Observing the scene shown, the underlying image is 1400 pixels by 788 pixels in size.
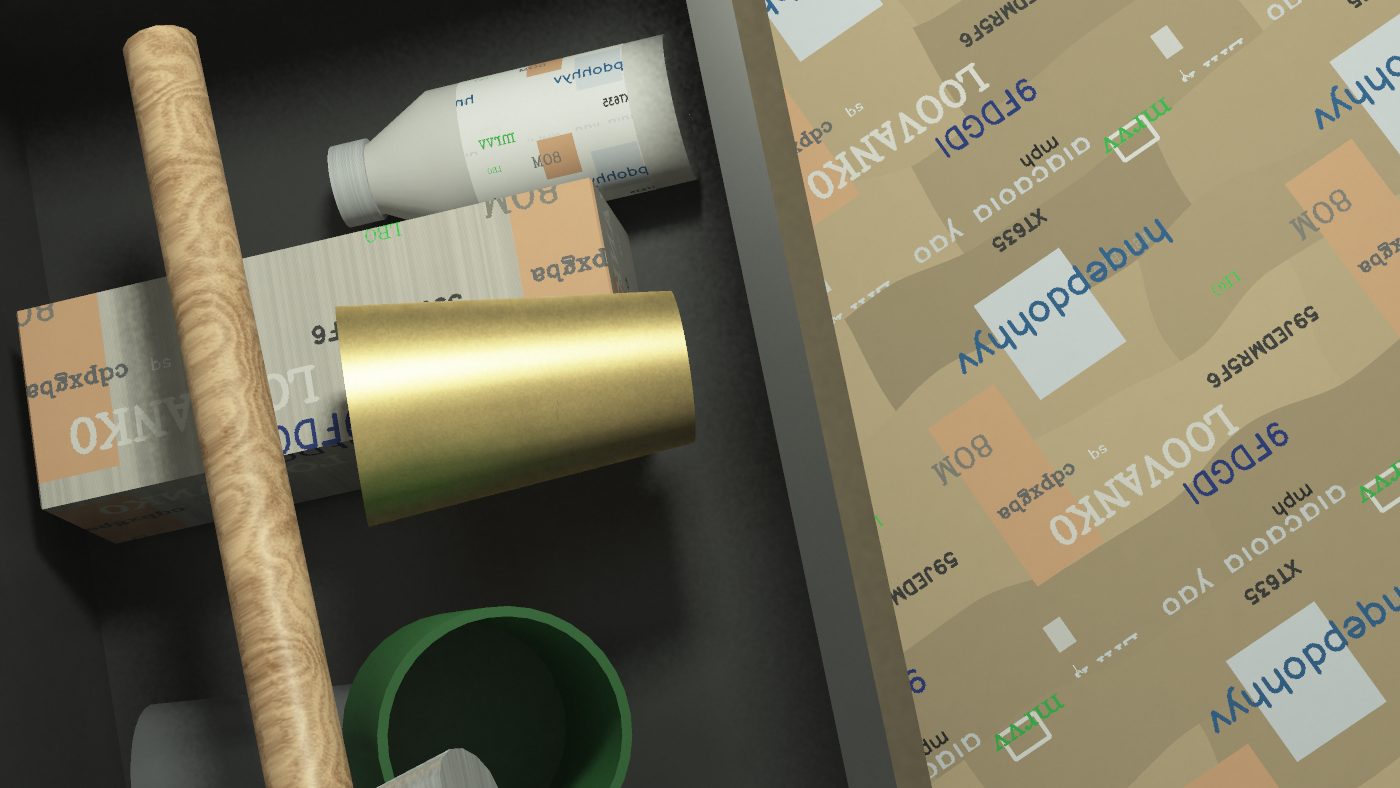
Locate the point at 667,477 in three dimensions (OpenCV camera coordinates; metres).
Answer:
(-0.012, 0.030, 0.972)

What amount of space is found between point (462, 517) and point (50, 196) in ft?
0.669

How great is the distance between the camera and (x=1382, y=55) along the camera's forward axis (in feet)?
3.155

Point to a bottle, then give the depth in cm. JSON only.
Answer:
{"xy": [526, 136], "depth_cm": 94.5}

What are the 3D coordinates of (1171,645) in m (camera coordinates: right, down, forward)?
(0.164, 0.087, 0.940)

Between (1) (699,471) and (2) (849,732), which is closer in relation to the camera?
(2) (849,732)

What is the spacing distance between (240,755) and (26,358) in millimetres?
160

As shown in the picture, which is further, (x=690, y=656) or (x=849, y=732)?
(x=690, y=656)

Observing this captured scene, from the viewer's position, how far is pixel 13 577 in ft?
3.023

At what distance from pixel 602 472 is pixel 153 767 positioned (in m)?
0.190

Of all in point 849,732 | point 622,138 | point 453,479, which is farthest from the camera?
point 622,138

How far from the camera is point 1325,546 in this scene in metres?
0.938

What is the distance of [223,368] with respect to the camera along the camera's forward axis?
0.832 metres

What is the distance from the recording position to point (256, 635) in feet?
2.601

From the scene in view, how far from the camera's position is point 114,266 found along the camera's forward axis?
3.333ft

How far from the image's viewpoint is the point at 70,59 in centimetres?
102.4

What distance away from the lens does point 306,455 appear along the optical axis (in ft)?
3.032

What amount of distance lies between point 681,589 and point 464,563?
80mm
